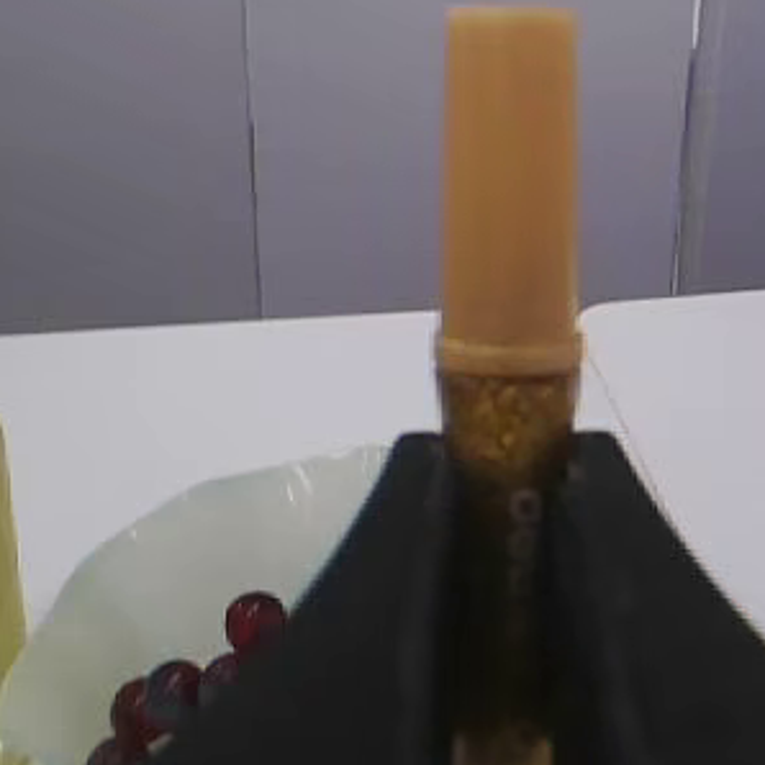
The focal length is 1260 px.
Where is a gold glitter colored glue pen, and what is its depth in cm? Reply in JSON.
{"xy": [509, 337], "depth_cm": 10.5}
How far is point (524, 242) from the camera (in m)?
0.105
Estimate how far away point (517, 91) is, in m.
0.104
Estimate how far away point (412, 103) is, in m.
1.189
